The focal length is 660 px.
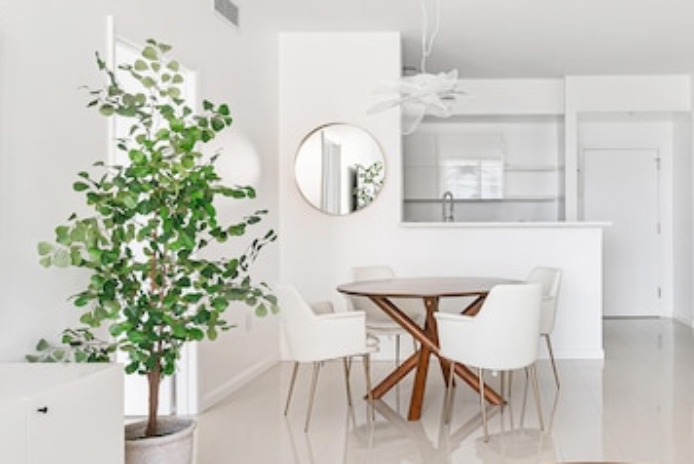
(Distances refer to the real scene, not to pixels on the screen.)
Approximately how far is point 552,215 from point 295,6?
427 centimetres

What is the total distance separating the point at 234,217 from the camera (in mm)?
4678

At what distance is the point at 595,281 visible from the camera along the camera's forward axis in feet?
17.2

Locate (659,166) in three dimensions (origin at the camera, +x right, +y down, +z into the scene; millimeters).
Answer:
(3719, -775, 7427)

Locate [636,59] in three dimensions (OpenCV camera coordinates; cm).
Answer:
(281, -168, 607)

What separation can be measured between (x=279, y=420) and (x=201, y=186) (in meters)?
1.84

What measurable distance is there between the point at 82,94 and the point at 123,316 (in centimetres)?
99

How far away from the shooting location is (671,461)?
2.89m

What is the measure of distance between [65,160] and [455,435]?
7.41ft

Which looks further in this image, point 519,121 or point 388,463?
point 519,121

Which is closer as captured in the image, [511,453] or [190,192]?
[190,192]

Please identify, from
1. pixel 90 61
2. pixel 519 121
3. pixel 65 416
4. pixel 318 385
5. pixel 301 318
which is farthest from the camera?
pixel 519 121

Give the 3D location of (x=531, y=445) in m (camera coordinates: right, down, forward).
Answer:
(0.92, 1.06, 3.22)

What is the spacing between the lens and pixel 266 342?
5.27 metres

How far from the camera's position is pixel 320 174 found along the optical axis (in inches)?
217

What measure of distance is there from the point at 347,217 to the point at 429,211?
2473 mm

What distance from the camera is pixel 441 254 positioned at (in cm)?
547

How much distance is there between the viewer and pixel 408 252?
5496mm

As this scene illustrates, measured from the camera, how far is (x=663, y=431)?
10.9ft

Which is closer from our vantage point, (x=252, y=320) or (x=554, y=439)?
(x=554, y=439)

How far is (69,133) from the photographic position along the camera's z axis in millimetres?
2836

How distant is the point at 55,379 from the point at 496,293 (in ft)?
6.73

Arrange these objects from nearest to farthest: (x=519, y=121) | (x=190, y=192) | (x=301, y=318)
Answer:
1. (x=190, y=192)
2. (x=301, y=318)
3. (x=519, y=121)
